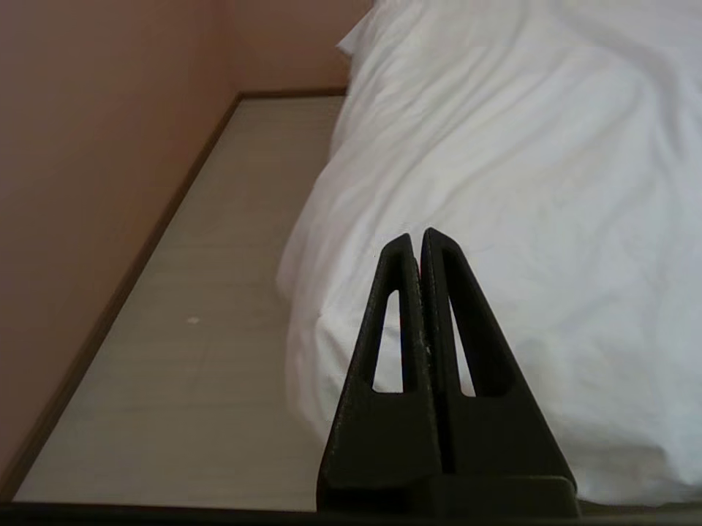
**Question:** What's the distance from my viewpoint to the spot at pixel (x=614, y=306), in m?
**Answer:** 0.352 meters

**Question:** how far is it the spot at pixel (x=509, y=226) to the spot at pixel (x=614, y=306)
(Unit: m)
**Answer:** 0.105 meters

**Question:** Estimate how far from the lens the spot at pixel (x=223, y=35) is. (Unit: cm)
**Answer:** 223.4 centimeters

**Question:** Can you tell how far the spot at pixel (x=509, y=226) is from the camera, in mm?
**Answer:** 402 millimeters

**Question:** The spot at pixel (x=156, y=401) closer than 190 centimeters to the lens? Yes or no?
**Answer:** yes

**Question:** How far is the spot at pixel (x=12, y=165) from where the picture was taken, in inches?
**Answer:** 37.9 inches

